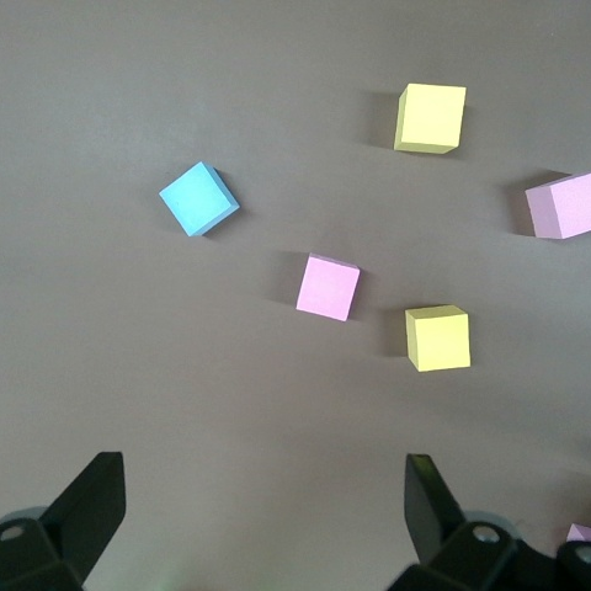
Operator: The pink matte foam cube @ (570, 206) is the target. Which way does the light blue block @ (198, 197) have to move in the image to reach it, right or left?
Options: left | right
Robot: right
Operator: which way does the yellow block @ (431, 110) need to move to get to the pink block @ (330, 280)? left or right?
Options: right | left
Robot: left
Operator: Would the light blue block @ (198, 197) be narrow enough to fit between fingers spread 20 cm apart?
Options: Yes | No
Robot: Yes
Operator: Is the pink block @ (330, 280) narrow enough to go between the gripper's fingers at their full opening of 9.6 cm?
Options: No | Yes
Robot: Yes
